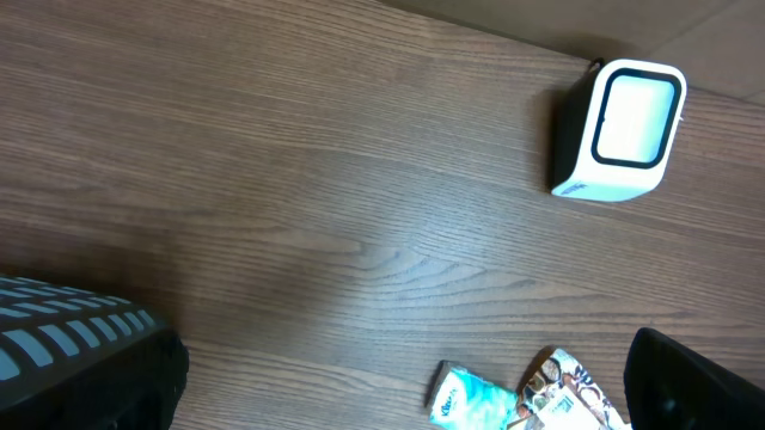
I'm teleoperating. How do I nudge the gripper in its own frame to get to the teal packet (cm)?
About 8.2 centimetres to the right, 24.6 centimetres down and 17.6 centimetres forward.
